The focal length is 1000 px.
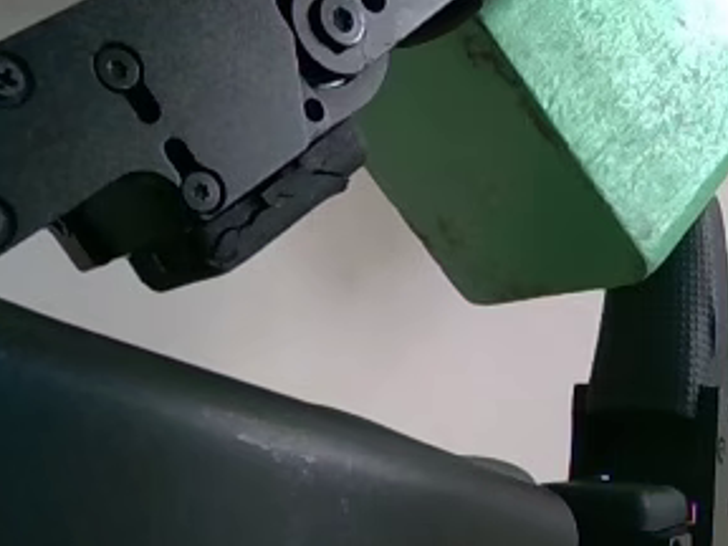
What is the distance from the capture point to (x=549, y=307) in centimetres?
39.2

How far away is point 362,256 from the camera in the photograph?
1.125 feet

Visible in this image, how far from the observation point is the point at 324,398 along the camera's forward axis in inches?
14.04

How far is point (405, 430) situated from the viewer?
1.244 ft

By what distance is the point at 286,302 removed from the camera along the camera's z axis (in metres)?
0.336

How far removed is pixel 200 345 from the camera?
327 millimetres

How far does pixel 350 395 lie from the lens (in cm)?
36.1

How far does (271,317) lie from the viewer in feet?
1.100
